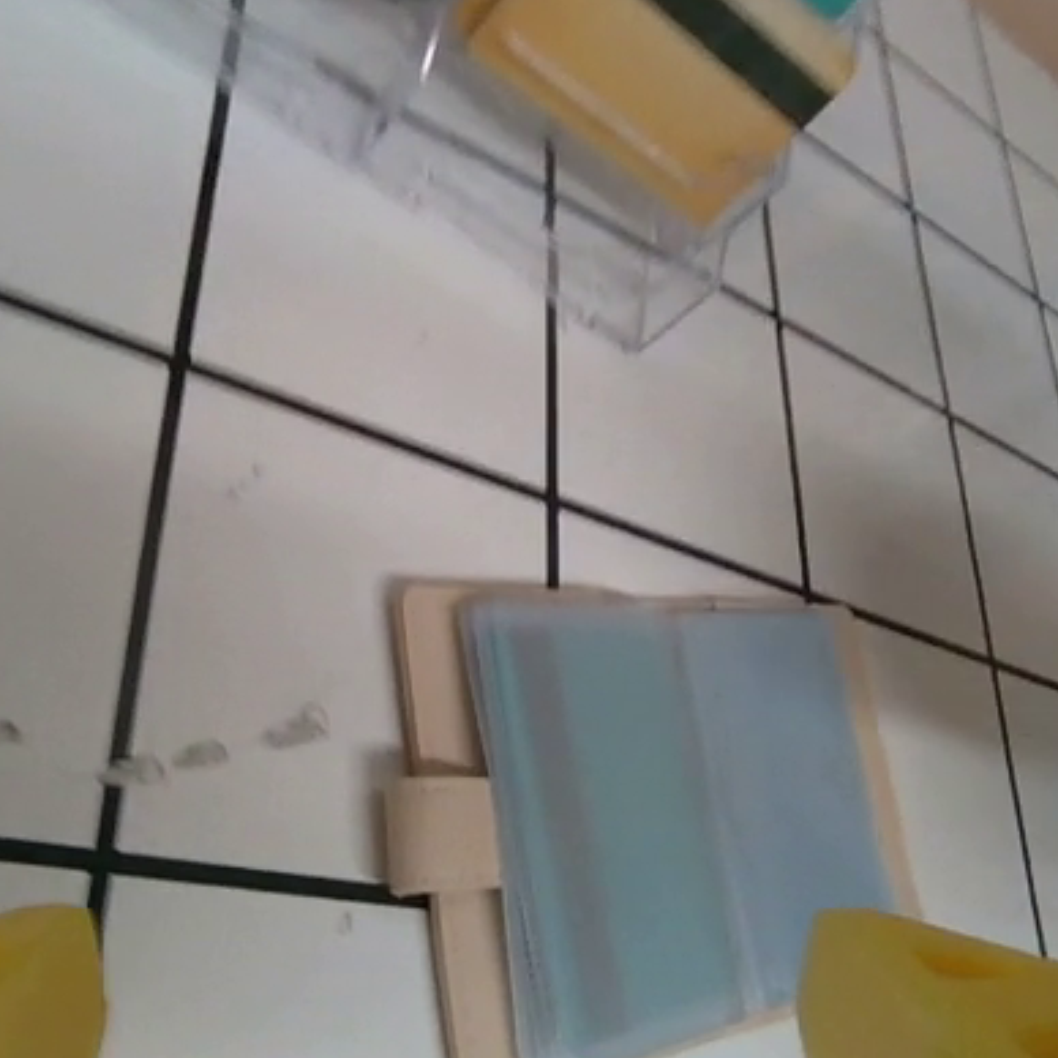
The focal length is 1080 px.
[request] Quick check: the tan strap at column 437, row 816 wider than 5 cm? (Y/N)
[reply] N
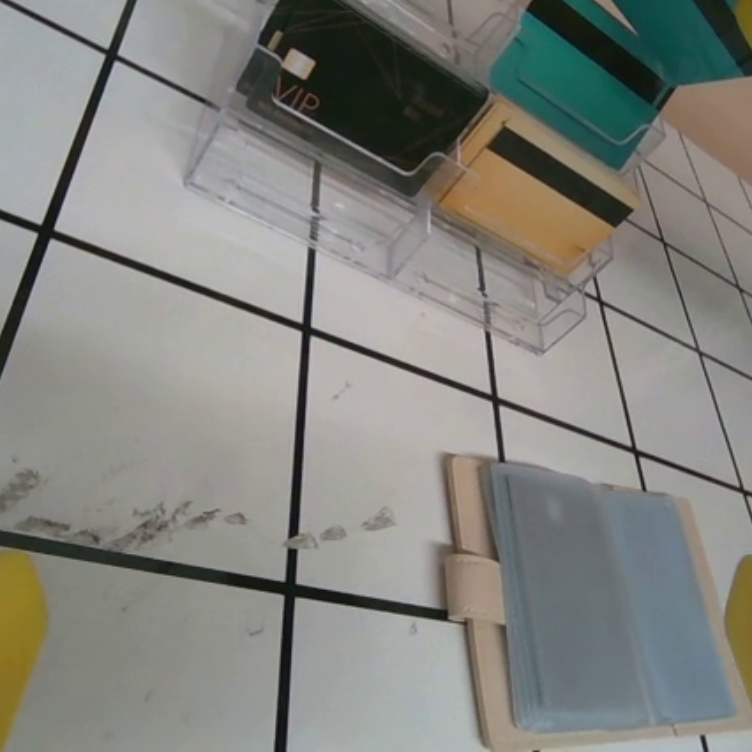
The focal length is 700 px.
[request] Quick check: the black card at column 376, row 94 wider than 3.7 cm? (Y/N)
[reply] Y
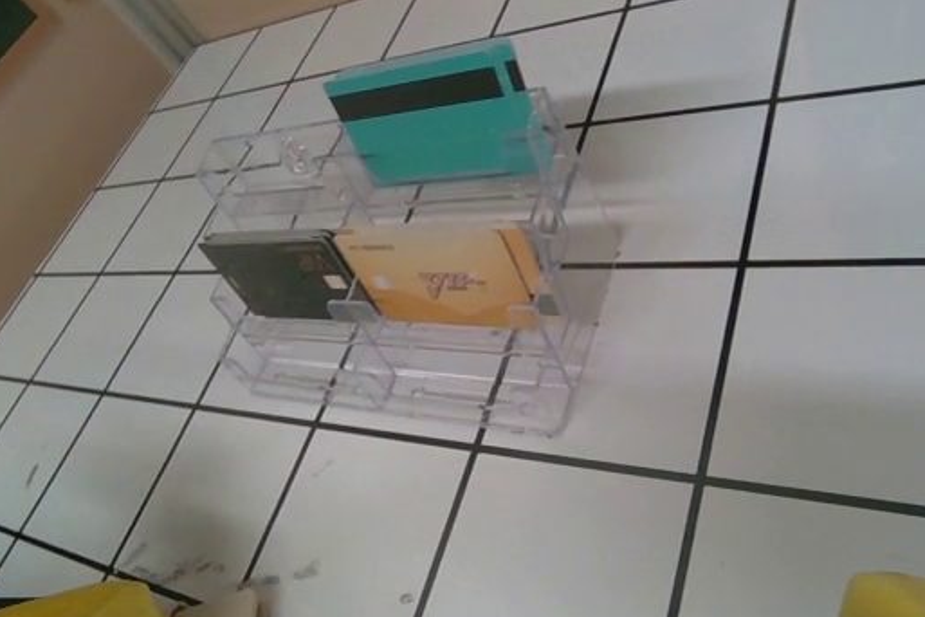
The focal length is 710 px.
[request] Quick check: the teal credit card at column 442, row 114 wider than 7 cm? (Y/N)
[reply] N
